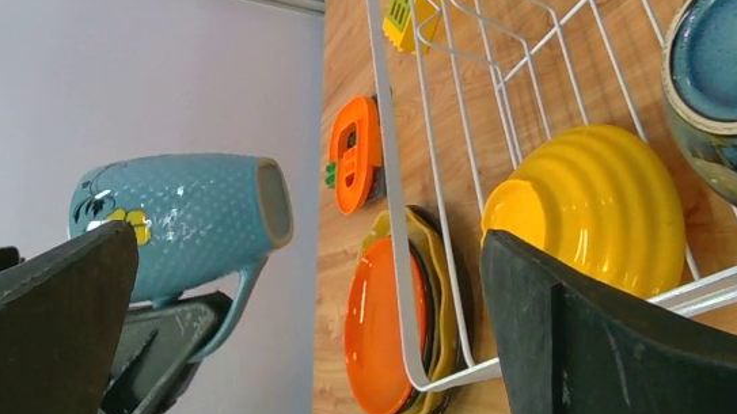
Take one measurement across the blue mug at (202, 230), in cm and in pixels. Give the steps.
True span ≈ 9.5 cm
Edges: (130, 160), (255, 281)
Apparent span = sqrt((255 - 130)^2 + (281 - 160)^2) = 174 px
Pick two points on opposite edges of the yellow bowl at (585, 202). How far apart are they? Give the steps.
True span ≈ 8.5 cm
Edges: (520, 167), (684, 235)
Apparent span = sqrt((684 - 520)^2 + (235 - 167)^2) = 178 px
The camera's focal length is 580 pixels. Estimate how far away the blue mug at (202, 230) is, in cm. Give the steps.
Distance from the camera = focal length * true span / apparent span = 580 * 9.5 / 174 = 31.7 cm
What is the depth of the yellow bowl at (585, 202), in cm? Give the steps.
Distance from the camera = focal length * true span / apparent span = 580 * 8.5 / 178 = 27.7 cm
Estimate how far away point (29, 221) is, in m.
0.776
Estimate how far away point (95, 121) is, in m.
0.835
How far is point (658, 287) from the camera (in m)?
0.265
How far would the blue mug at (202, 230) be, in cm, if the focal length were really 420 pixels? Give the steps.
Distance from the camera = focal length * true span / apparent span = 420 * 9.5 / 174 = 22.9 cm
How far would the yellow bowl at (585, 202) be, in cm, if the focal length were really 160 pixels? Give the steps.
Distance from the camera = focal length * true span / apparent span = 160 * 8.5 / 178 = 7.6 cm
